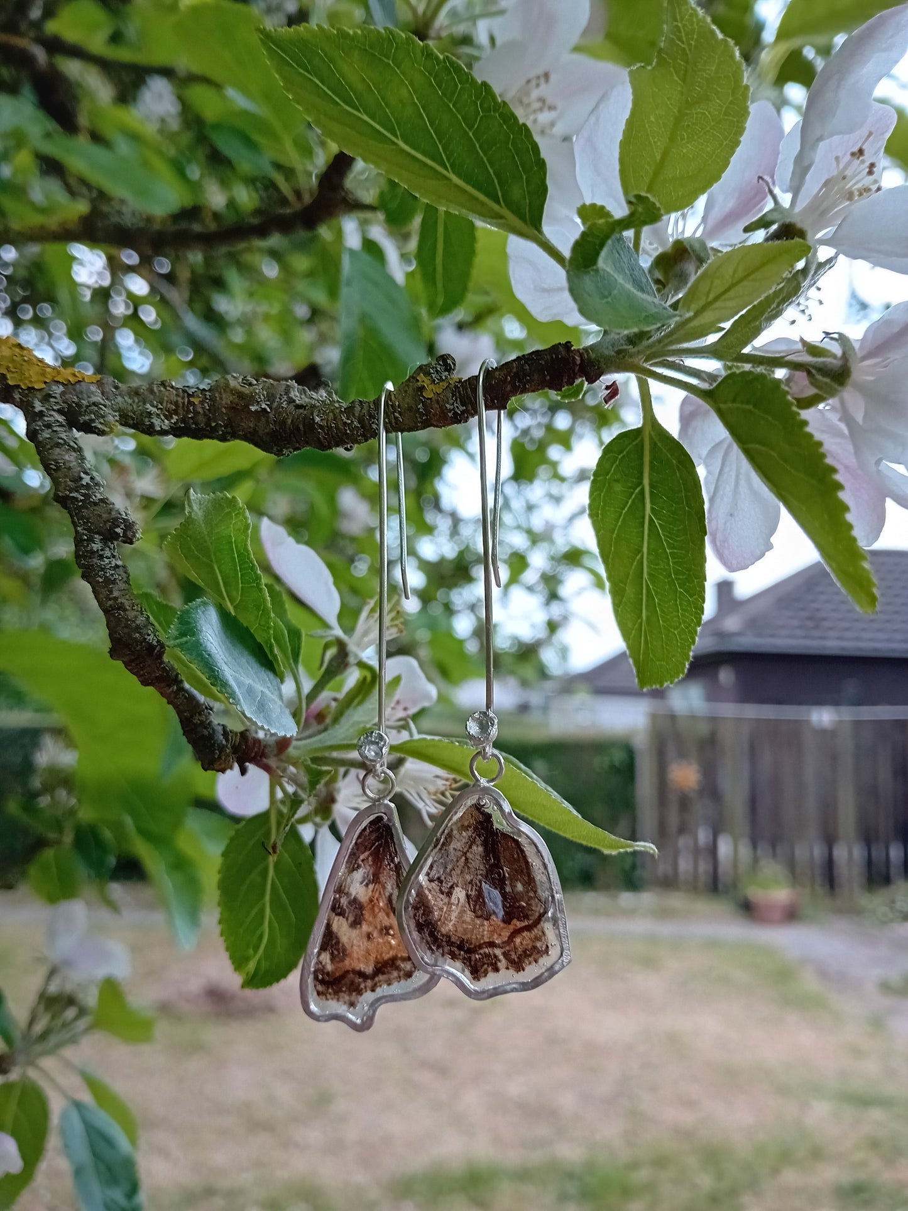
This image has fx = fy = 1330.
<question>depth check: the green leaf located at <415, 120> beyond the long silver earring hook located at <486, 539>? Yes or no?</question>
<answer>No.</answer>
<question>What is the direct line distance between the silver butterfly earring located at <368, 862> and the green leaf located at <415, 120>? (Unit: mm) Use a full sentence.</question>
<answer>The distance from the silver butterfly earring located at <368, 862> to the green leaf located at <415, 120> is 81 mm.</answer>
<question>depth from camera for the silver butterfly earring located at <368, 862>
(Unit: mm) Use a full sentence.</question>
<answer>Along the camera's viewing axis, the silver butterfly earring located at <368, 862> is 152 mm out.</answer>
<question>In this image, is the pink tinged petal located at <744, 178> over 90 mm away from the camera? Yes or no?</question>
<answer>Yes.</answer>
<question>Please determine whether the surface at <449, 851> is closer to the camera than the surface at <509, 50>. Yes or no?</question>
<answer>Yes.</answer>
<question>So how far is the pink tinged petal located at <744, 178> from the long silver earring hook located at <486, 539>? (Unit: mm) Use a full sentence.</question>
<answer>Between the pink tinged petal located at <744, 178> and the long silver earring hook located at <486, 539>, the distance is 50 mm.</answer>
